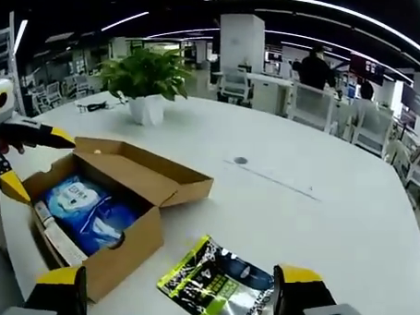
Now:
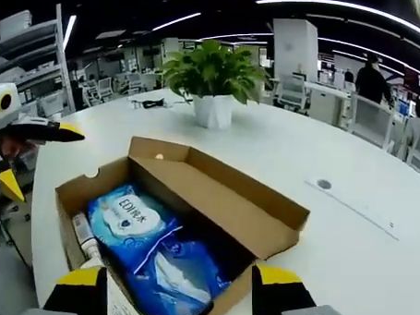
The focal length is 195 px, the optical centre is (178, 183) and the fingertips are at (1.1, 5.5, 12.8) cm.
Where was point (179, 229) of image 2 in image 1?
[109, 198]
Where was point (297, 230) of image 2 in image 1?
[196, 190]
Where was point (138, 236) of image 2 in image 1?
[82, 208]
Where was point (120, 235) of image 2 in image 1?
[69, 209]
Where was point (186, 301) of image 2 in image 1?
[113, 240]
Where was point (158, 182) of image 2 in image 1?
[94, 168]
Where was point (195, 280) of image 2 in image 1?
[119, 228]
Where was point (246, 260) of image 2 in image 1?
[147, 208]
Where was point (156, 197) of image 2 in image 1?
[95, 181]
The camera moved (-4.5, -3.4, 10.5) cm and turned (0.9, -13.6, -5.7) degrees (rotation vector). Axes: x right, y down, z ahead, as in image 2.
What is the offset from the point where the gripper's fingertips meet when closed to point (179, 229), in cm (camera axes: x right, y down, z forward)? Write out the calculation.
In image 1: (109, 198)
Lens distortion: small
Corrected for the turn = (109, 198) rotated by (-0.9, 13.6, 5.7) degrees = (157, 196)
Disparity in y = 196 − 229 = -33 px
Pixels from centre = 196 − 183 = 13 px
Depth = (focal length × move down − pixels from centre × move ahead) ÷ disparity = (195 × (-3.4) − 13 × 10.5) ÷ (-33) = (-663 − 136.5) ÷ (-33) = -799.5 ÷ (-33) = 24.2 cm
Right of the camera = (x − centre x) × depth ÷ focal length = (179 − 178) × 24.2 ÷ 195 = 0.1 cm
Down from the camera = (y − centre y) × depth ÷ focal length = (229 − 183) × 24.2 ÷ 195 = 5.7 cm
Offset = (right, down, depth) − fingertips = (0.1, 5.7, 24.2) − (1.1, 5.5, 12.8) = (-1.0, 0.2, 11.4) cm
Would the fingertips close on that exact spot? no
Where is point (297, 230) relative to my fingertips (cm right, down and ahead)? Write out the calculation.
In image 1: (196, 190)
Lens distortion: too large to triangulate
Depth by eye ≈ 25.8 cm
Right of the camera ≈ 18.6 cm
Down from the camera ≈ 7.3 cm
Offset = (right, down, depth) − fingertips = (18.6, 7.3, 25.8) − (1.1, 5.5, 12.8) = (17.5, 1.8, 13.0) cm
Would the fingertips close on that exact spot? no
